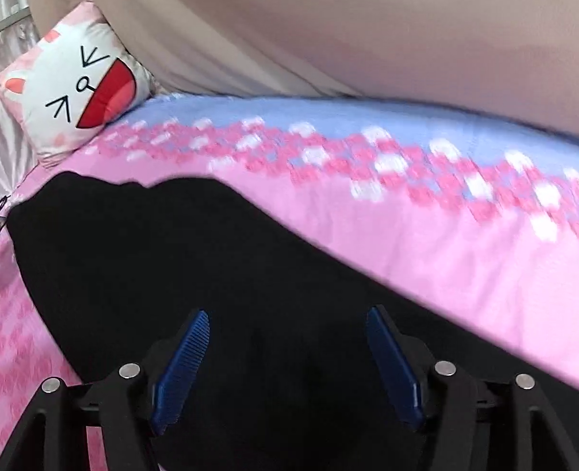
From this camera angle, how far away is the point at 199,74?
19.14 inches

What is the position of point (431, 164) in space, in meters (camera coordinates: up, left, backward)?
(0.077, -0.155, -0.289)

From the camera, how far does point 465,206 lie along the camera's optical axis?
0.240 m

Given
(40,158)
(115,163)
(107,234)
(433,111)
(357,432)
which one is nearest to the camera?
(357,432)

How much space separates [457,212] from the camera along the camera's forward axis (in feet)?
0.777

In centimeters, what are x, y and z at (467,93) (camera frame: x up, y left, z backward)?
(17.0, -21.5, -27.8)

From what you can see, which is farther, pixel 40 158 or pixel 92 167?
pixel 40 158

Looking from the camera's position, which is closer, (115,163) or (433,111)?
(433,111)

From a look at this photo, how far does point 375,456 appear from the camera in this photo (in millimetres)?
122

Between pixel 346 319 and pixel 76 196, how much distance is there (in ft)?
1.344

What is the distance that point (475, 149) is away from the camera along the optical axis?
28.9 cm

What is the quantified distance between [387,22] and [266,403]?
349mm

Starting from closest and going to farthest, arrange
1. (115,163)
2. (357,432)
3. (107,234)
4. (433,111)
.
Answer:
(357,432), (107,234), (433,111), (115,163)

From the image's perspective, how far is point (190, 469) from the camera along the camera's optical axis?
0.128 metres

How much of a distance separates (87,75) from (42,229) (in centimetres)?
39.0

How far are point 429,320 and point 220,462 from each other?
15.7 cm

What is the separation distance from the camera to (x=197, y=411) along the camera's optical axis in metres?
0.154

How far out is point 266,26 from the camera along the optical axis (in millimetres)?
316

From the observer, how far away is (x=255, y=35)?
34.5 cm

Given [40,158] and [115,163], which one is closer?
[115,163]

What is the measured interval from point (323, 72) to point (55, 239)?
16.90 inches

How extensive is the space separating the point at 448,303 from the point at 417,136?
22.6cm

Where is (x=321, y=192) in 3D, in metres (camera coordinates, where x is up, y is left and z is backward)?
(0.042, -0.032, -0.287)
